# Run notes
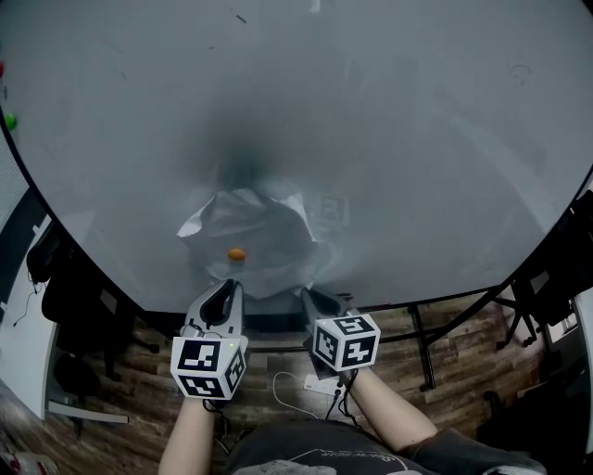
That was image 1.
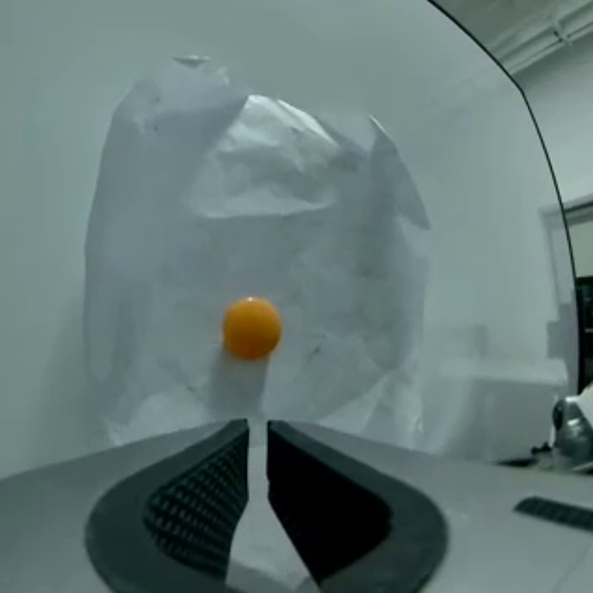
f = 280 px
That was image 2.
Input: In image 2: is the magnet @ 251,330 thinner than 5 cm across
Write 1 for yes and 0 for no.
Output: 1
